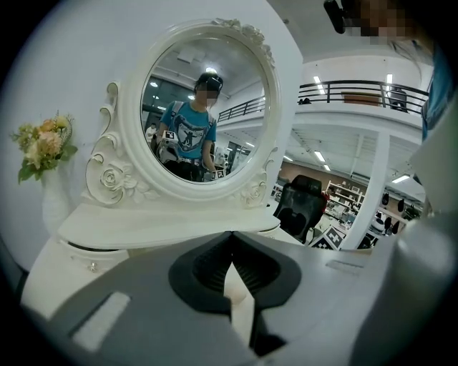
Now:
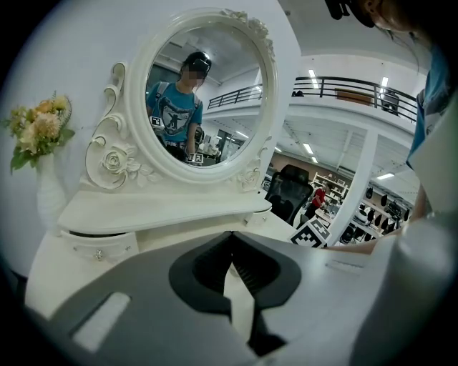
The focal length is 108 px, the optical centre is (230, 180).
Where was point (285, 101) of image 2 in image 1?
[291, 109]
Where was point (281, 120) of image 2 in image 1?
[288, 129]
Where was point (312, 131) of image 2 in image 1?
[322, 138]
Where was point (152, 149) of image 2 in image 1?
[147, 167]
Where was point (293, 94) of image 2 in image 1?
[300, 102]
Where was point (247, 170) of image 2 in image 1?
[252, 185]
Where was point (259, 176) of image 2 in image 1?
[266, 191]
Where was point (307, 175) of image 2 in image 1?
[319, 185]
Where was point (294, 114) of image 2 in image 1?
[302, 122]
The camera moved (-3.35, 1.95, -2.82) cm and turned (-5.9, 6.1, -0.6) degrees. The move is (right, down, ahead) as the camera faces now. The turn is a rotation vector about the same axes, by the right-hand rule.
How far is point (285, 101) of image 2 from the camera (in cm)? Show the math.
Same point in image 1: (291, 109)
Lens distortion: too large to triangulate
Depth ≈ 51.5 cm
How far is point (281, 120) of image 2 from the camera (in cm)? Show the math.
Same point in image 1: (288, 129)
Lens distortion: too large to triangulate
Depth ≈ 55.4 cm
